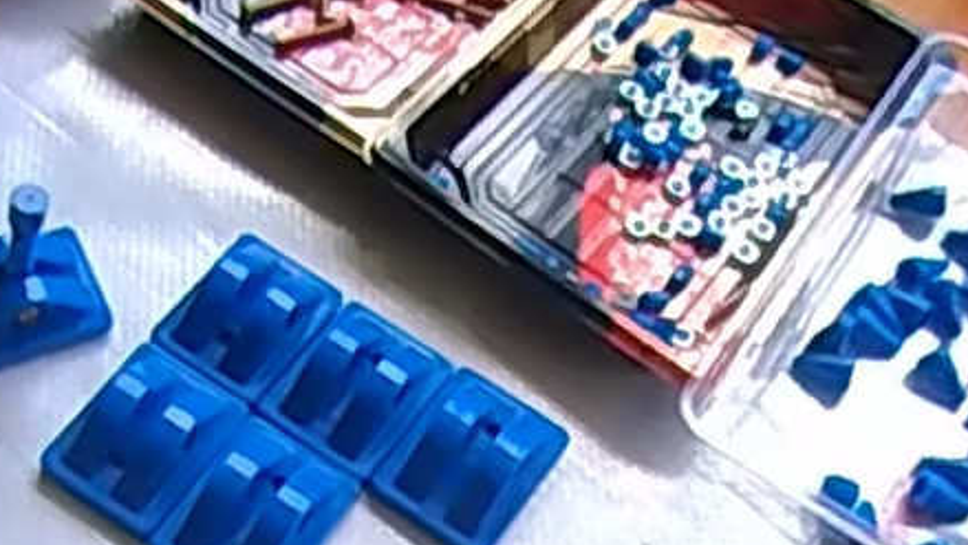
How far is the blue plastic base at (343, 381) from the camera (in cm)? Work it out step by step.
Opposite edges: (399, 328), (308, 446)
Actual span ~ 3.8 cm
Span in pixels = sqrt((399 - 308)**2 + (446 - 328)**2) = 149 px
Focal length ~ 1560 px
Depth = focal length * actual span / span in pixels = 1560 * 3.8 / 149 = 39.8 cm
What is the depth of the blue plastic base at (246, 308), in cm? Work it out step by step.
Opposite edges: (297, 263), (201, 373)
Actual span ~ 3.8 cm
Span in pixels = sqrt((297 - 201)**2 + (373 - 263)**2) = 146 px
Depth = focal length * actual span / span in pixels = 1560 * 3.8 / 146 = 40.6 cm
